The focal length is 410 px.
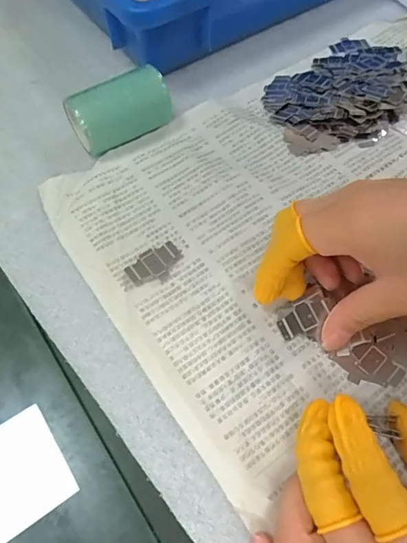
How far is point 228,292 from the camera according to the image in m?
0.247

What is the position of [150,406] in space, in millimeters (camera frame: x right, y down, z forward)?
(-28, 71, 218)

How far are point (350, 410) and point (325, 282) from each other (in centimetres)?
7.6

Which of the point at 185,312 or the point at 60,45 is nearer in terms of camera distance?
the point at 185,312

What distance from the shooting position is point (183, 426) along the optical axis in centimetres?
21.2

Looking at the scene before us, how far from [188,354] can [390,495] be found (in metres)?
0.115

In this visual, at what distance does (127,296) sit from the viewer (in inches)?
9.70

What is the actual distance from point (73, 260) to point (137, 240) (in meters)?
0.041

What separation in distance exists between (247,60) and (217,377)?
265mm

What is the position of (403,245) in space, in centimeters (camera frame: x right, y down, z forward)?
(8.5, -1.1, 17.7)

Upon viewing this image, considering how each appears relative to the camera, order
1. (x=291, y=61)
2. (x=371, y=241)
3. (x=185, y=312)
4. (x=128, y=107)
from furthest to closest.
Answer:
(x=291, y=61)
(x=128, y=107)
(x=185, y=312)
(x=371, y=241)

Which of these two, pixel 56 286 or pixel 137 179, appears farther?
pixel 137 179

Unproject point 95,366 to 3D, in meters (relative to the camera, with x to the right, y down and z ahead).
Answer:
(-0.060, 0.052, 0.227)

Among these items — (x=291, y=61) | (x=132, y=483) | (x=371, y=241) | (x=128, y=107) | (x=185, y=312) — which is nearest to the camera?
(x=371, y=241)

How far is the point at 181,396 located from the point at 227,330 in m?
0.045

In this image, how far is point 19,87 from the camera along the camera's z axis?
32.8 centimetres

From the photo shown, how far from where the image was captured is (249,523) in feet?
0.633

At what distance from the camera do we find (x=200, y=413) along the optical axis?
0.216 metres

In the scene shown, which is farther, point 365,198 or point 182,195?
point 182,195

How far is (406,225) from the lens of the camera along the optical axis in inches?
6.87

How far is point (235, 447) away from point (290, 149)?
8.03 inches

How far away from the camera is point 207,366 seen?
22.8 cm

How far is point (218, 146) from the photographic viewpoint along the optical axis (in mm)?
300
